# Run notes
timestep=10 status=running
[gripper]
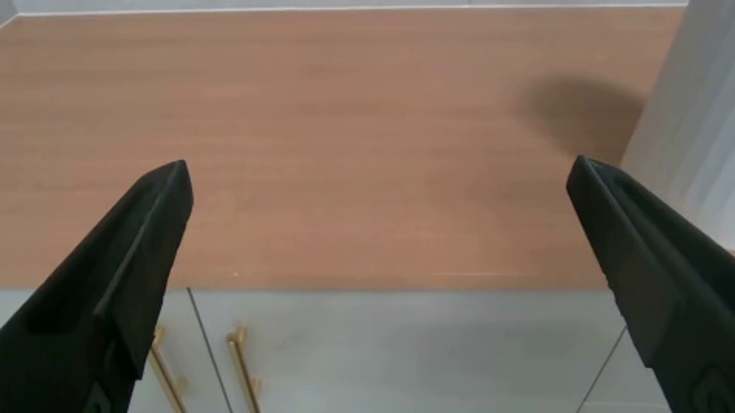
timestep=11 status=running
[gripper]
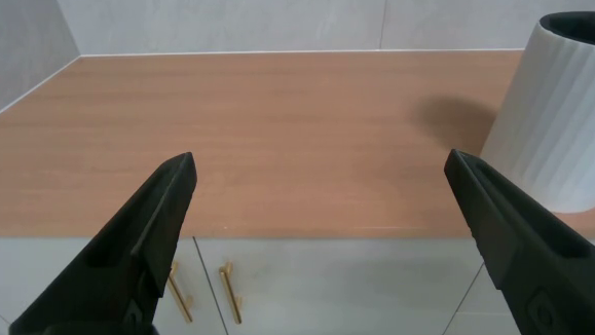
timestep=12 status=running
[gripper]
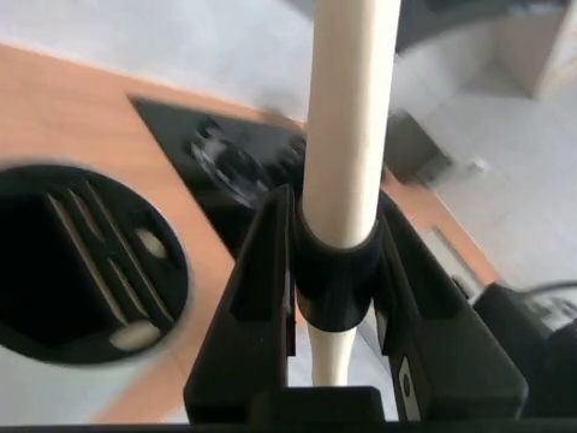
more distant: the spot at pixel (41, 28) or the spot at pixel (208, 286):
The spot at pixel (41, 28)
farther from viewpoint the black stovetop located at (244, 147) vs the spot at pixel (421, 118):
The spot at pixel (421, 118)
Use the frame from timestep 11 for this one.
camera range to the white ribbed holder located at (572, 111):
35.1 centimetres
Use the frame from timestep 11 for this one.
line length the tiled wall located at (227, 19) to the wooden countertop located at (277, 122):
39.4 centimetres
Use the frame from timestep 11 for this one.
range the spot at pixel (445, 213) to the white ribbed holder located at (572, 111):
17.4 centimetres
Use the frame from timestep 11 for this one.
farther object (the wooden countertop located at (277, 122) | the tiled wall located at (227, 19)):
The tiled wall
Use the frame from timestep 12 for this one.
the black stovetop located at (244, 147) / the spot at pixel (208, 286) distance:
46.2 centimetres
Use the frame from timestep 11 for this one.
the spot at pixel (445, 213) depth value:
42.0 centimetres
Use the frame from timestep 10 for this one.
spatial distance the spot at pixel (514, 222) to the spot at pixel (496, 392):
22.2 centimetres
